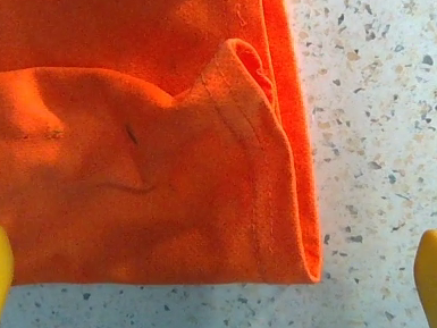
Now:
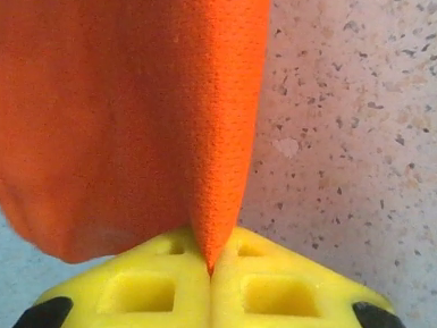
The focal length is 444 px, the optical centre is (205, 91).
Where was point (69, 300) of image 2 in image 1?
on the gripper
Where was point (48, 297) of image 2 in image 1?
on the gripper
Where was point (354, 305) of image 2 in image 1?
on the gripper
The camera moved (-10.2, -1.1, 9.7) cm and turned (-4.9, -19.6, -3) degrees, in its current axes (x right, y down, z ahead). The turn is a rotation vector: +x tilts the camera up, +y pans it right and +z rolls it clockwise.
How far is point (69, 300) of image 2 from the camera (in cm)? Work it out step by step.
Match in image 1: it moves with the camera, so can't triangulate
Depth by eye: about 6.4 cm
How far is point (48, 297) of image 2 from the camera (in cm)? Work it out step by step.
Match in image 1: it moves with the camera, so can't triangulate
Depth by eye: about 6.5 cm
